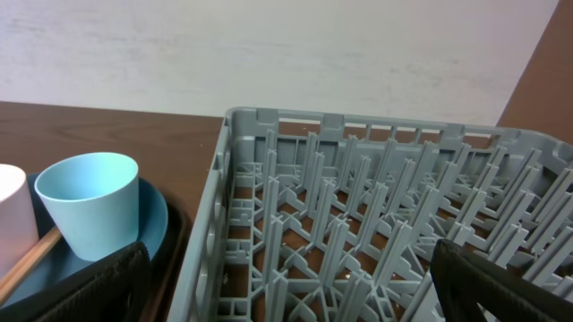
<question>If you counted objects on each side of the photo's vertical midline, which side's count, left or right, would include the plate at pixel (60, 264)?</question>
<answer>left</answer>
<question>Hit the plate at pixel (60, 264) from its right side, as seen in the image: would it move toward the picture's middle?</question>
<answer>no</answer>
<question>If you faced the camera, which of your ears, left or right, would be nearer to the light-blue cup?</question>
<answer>right</answer>
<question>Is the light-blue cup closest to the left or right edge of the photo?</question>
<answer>left</answer>
